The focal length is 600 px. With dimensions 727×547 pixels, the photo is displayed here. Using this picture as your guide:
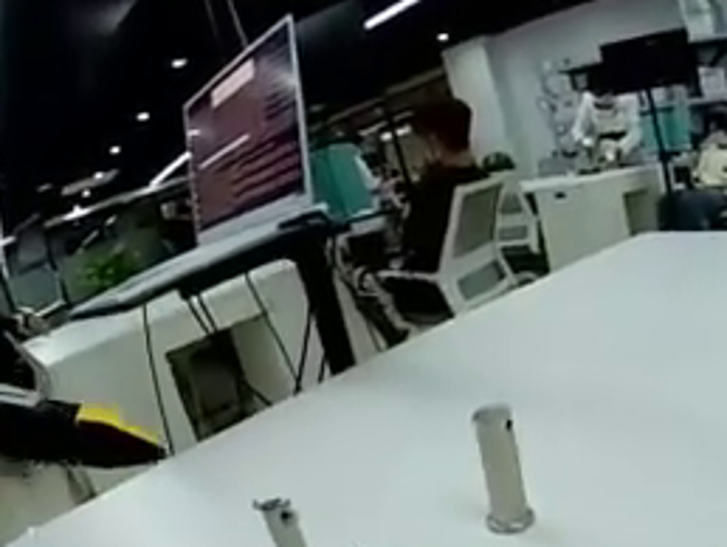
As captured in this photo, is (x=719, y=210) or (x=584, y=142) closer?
(x=719, y=210)

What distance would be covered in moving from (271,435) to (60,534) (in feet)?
0.681

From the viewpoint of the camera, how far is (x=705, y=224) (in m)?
3.371

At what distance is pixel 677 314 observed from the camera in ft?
1.849

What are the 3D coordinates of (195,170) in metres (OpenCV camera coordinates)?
(-0.258, -0.171, 0.913)

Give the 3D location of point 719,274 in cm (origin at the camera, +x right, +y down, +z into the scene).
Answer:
(45.2, -2.5, 67.2)

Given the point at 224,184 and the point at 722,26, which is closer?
the point at 224,184

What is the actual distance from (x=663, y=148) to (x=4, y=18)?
401.7cm

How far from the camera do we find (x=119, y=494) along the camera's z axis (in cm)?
47.0

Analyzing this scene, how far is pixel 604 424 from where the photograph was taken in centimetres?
37.2

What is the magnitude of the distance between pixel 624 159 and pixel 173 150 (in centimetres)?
390.7

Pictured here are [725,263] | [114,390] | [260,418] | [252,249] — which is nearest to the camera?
[260,418]

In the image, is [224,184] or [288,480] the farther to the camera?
[224,184]

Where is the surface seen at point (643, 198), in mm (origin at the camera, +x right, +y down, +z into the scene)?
(1794, -569, 3580)

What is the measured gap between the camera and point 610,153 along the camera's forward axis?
4128 mm

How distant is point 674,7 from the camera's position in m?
4.643

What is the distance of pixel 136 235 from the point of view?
5.185 meters

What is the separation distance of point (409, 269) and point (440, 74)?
4702 millimetres

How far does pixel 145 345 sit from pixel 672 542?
1821 millimetres

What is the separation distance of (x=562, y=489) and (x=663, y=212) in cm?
371.7

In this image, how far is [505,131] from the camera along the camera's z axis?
19.568 feet

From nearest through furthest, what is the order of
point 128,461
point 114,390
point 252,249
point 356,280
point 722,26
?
point 128,461 < point 252,249 < point 114,390 < point 356,280 < point 722,26

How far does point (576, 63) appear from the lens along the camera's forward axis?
17.948ft
